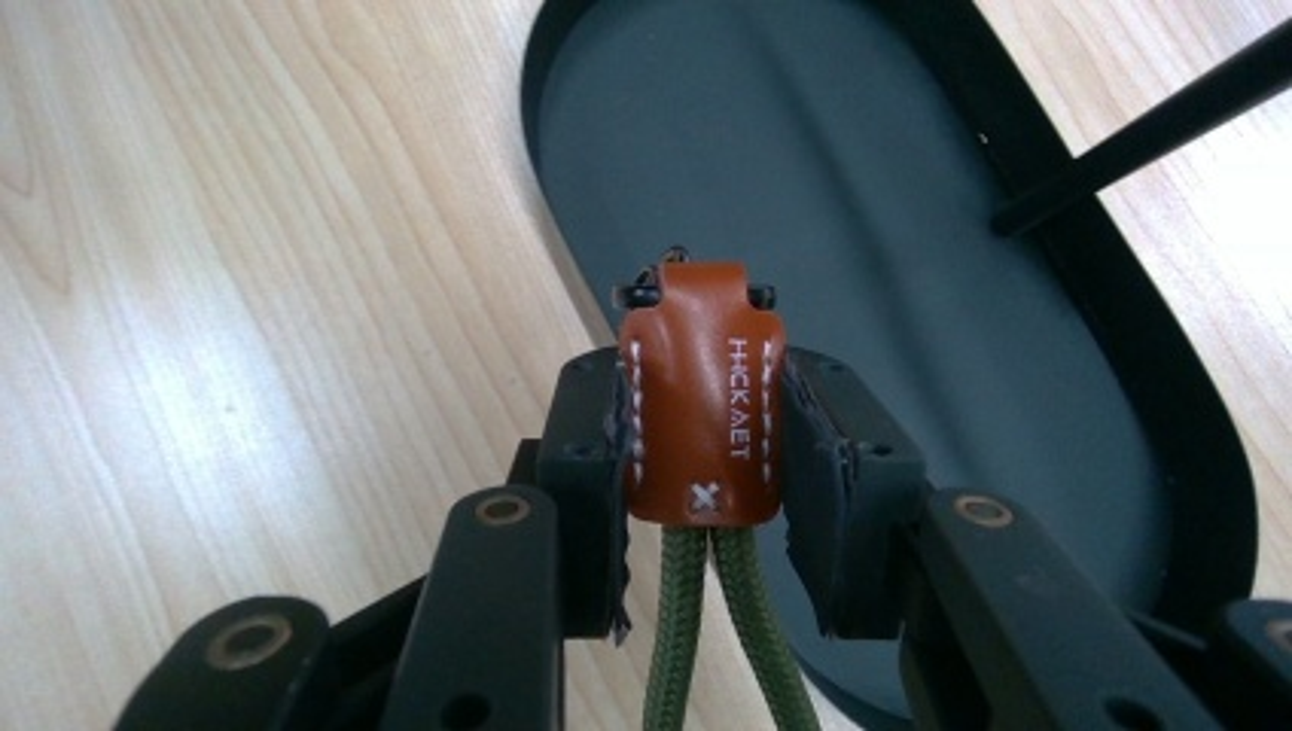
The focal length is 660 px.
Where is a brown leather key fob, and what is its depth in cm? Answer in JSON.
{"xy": [702, 400], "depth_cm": 9.3}
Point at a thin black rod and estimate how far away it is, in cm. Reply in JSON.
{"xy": [1144, 123], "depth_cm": 16.5}
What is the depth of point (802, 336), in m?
0.229
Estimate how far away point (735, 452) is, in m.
0.092
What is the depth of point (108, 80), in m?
0.242
